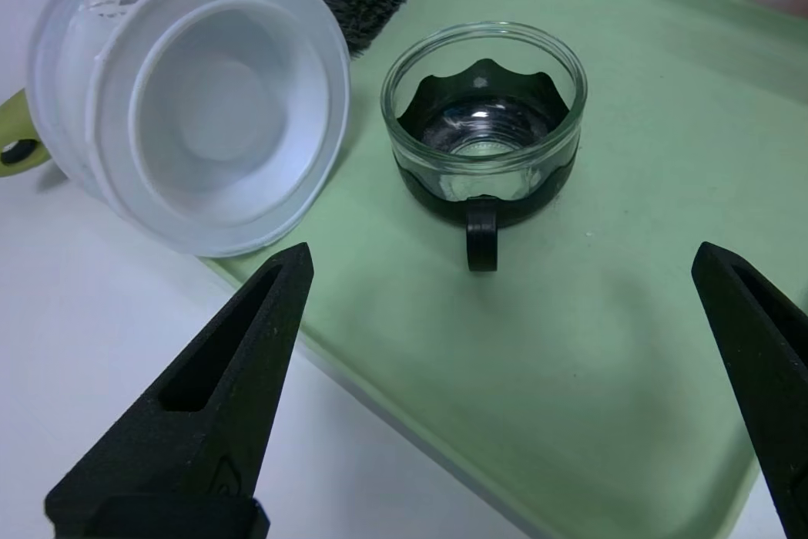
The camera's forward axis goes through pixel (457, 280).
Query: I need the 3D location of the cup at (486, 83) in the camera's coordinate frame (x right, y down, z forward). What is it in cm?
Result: [1.2, -8.6, 21.9]
